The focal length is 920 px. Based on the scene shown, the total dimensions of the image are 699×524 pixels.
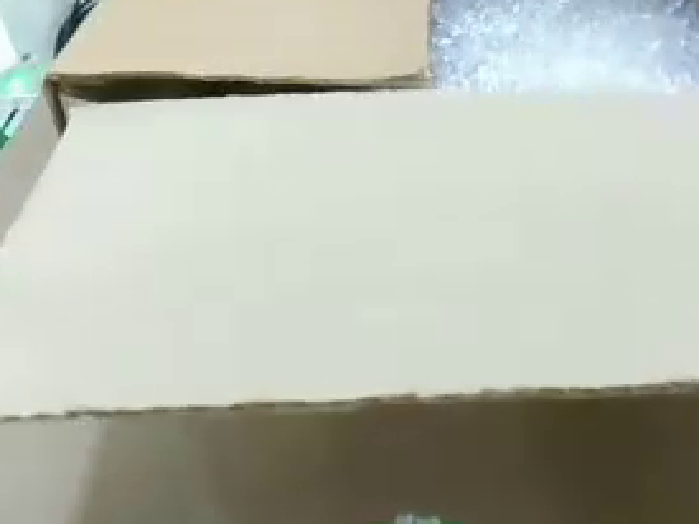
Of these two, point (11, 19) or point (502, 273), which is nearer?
point (502, 273)

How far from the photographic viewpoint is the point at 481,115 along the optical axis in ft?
0.803

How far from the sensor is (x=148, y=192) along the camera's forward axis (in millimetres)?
226

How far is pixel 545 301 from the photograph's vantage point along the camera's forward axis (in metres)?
0.180

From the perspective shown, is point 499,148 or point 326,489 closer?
point 499,148

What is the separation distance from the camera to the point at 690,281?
0.182 metres

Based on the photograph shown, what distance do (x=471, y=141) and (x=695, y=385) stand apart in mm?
98

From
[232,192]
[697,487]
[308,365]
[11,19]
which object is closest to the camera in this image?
[308,365]

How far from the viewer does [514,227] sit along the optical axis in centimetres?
20.1

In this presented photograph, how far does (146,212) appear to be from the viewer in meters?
0.218

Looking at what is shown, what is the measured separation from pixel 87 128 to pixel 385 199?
0.099 metres

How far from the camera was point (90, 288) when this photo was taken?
196mm

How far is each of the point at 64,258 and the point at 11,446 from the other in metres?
0.121

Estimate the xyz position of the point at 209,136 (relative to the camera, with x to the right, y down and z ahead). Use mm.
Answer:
(-38, -35, 245)

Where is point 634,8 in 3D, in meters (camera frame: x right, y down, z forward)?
(0.104, -0.094, 0.313)

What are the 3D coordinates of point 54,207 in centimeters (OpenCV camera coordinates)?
(-7.5, -1.5, 22.4)

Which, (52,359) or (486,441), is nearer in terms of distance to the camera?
(52,359)

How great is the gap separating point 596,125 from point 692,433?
0.115m

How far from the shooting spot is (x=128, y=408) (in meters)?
0.166

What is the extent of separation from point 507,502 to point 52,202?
159 millimetres

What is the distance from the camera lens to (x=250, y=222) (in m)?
0.210

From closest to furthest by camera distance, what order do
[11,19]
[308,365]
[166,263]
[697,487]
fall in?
[308,365], [166,263], [697,487], [11,19]

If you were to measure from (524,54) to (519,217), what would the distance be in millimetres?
104
